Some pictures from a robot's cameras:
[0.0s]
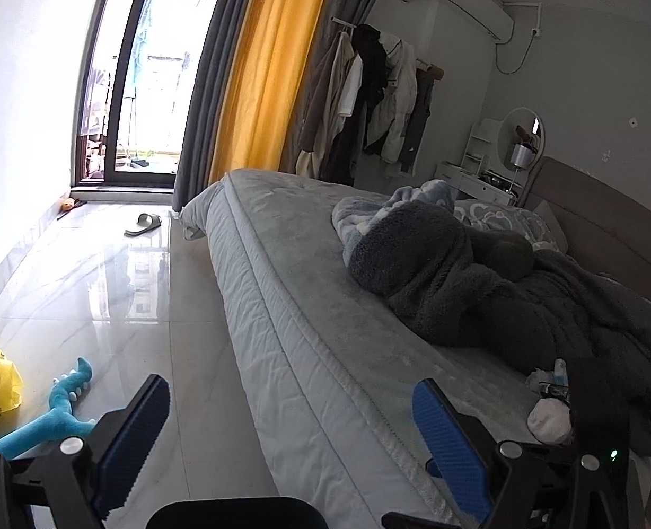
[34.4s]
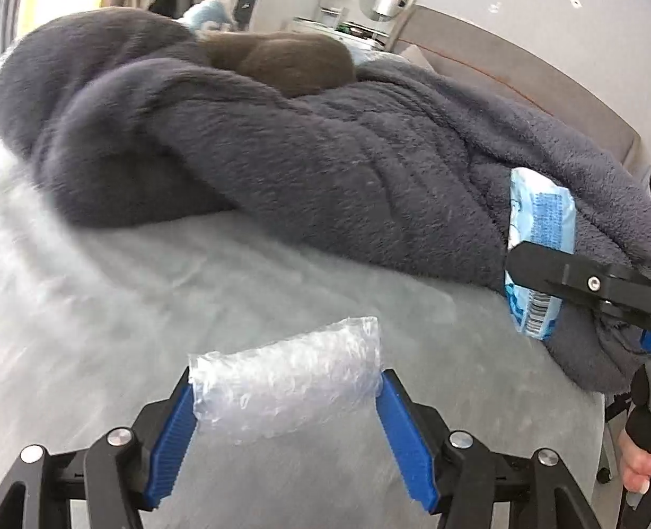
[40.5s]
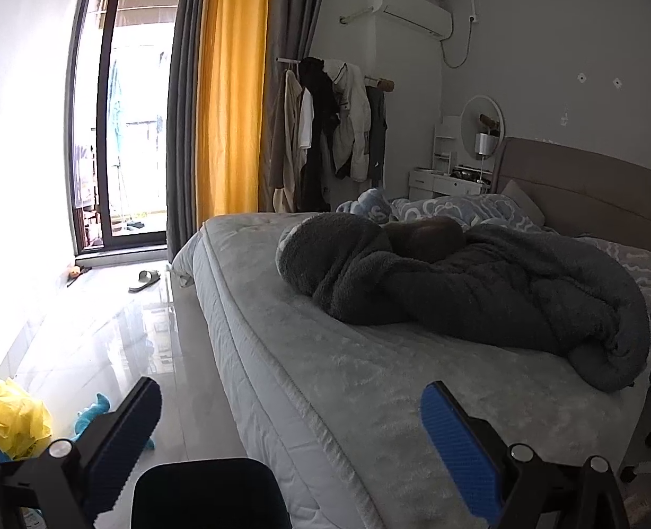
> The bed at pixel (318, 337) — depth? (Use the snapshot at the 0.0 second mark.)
~16.4 in.
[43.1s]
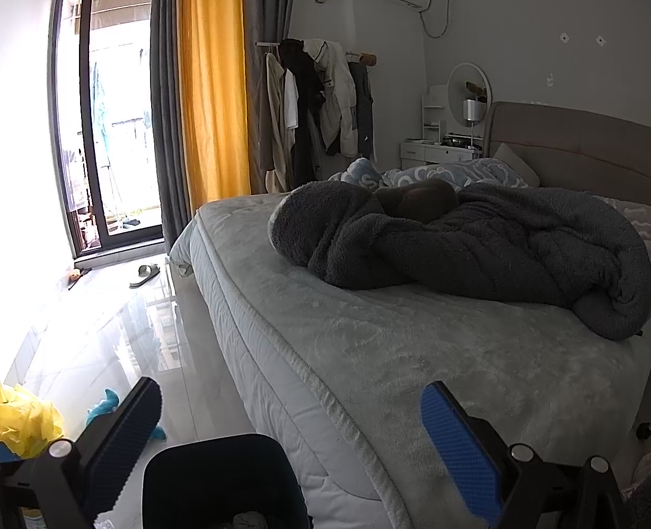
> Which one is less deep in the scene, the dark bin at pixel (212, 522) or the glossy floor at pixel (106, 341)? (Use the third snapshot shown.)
The dark bin.
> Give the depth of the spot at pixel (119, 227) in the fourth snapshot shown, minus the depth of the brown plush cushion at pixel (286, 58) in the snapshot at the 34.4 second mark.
68.4 in.
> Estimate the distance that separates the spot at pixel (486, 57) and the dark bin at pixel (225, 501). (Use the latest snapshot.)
~115.4 in.
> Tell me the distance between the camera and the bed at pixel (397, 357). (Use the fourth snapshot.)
~14.5 in.
